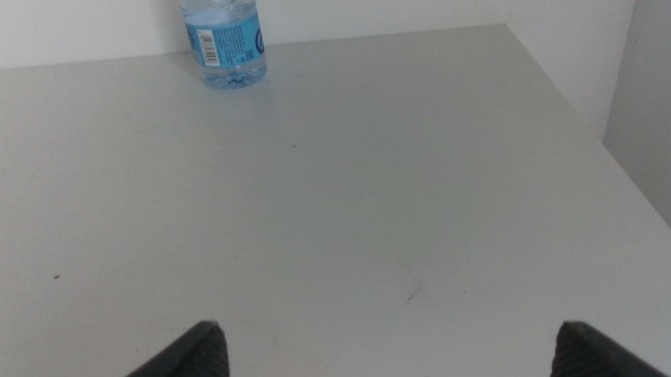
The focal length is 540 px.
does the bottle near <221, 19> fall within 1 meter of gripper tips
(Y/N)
Y
